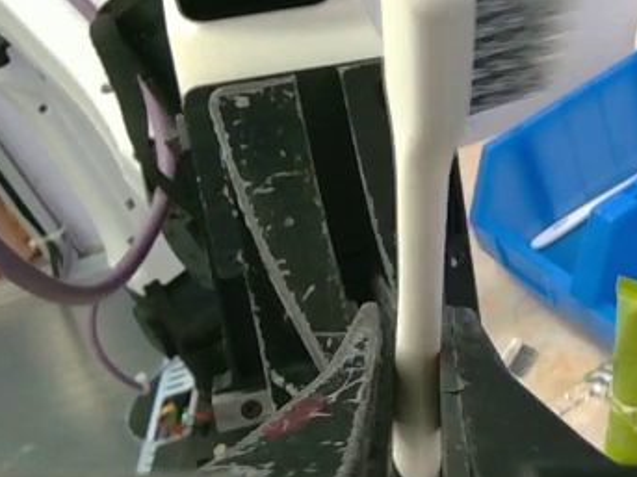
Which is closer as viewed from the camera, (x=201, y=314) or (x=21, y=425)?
(x=201, y=314)

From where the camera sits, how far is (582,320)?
0.560m

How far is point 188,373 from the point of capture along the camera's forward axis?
0.761 meters

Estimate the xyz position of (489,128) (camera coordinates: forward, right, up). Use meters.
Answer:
(0.892, 0.195, 0.124)

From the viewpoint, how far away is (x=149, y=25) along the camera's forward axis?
0.278 meters

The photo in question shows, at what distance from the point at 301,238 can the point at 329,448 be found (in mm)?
114

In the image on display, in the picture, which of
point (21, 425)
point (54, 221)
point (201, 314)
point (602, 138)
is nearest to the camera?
point (201, 314)

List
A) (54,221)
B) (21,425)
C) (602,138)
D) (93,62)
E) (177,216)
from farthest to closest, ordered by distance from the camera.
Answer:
(54,221) → (21,425) → (602,138) → (93,62) → (177,216)

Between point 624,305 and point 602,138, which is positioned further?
point 602,138

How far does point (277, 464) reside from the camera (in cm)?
7.9

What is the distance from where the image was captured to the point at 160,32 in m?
0.278

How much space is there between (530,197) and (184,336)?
0.994 feet

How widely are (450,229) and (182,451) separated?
534 millimetres

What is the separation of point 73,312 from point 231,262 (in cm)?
76.6

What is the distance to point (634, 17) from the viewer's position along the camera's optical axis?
0.835 m

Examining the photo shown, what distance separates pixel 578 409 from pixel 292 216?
1.350ft

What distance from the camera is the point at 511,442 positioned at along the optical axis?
0.270 feet

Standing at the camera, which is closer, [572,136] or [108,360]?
[572,136]

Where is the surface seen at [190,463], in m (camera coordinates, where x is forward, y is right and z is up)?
(0.661, -0.097, -0.176)

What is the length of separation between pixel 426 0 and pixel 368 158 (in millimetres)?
126

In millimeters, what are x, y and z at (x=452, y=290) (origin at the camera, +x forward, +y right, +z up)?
(185, 31, -12)

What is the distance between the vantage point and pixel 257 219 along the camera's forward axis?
19.6cm

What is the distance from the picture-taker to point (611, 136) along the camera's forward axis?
681 mm
